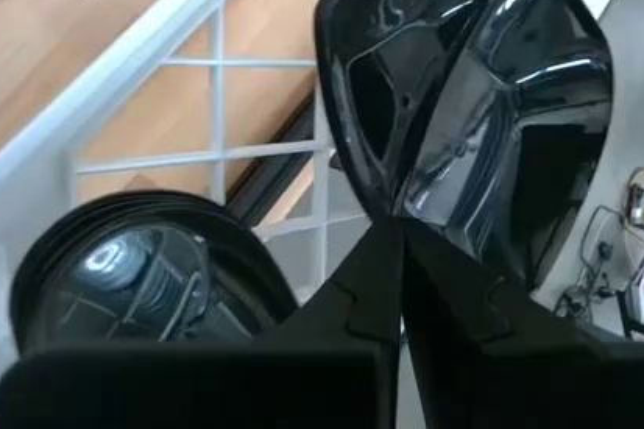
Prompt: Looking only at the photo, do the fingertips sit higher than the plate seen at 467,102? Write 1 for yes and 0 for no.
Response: 0.

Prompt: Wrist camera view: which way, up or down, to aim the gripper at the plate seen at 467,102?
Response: Move up in the image.

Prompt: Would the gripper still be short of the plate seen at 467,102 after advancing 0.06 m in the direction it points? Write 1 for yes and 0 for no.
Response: 0

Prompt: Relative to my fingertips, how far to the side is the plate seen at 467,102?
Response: Close to 0.019 m right.

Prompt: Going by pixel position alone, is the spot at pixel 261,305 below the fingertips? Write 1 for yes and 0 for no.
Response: 1.

